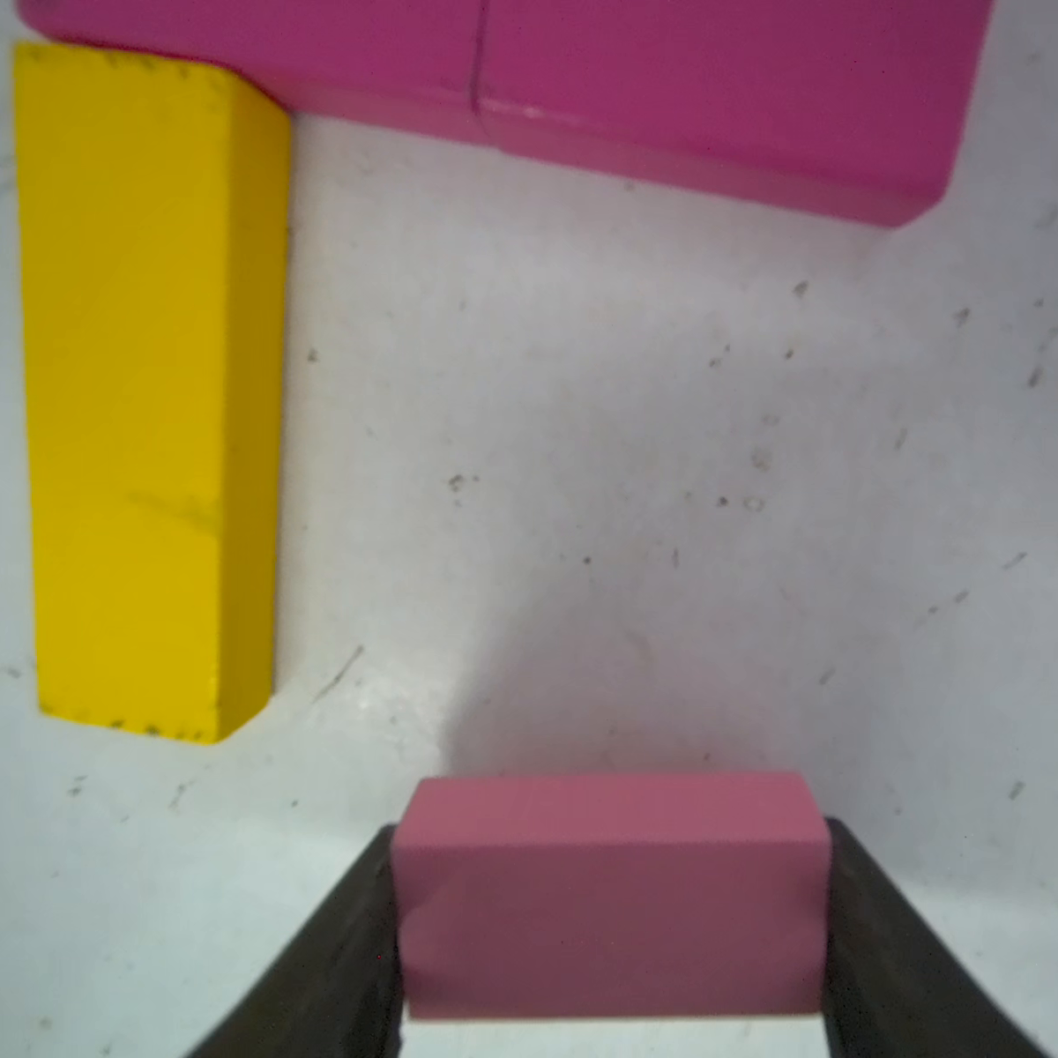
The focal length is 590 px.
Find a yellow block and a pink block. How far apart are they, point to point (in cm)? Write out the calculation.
Yellow block: pixel (150, 141), depth ≈ 8.0 cm
Pink block: pixel (591, 894), depth ≈ 8.4 cm
Gap in the image plane ≈ 11.4 cm
Depth gap = 8.4 - 8.0 = 0.4 cm
Total distance = √(gap in the image plane² + depth gap²) = √(11.4² + 0.4²) = 11.4 cm
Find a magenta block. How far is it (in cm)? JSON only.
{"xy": [367, 60], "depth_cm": 7.7}
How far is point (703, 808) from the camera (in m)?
0.089
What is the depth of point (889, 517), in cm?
9.8
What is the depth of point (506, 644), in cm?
10.5
